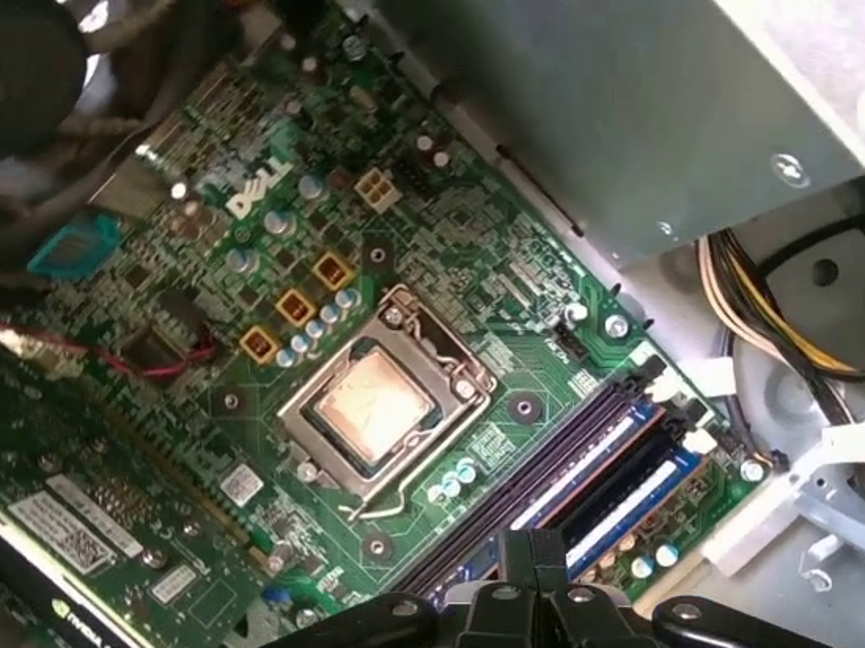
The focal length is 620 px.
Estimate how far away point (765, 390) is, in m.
0.233
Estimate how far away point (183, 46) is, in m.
0.151
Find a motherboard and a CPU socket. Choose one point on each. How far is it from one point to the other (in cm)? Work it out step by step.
Motherboard: pixel (345, 368), depth ~ 21.8 cm
CPU socket: pixel (404, 386), depth ~ 21.9 cm
Difference in the image plane ~ 2.2 cm
Depth difference = 21.9 - 21.8 = 0.1 cm
Distance = sqrt(difference in the image plane**2 + depth difference**2) = sqrt(2.2**2 + 0.1**2) = 2.2 cm
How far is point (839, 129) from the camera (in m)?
0.077
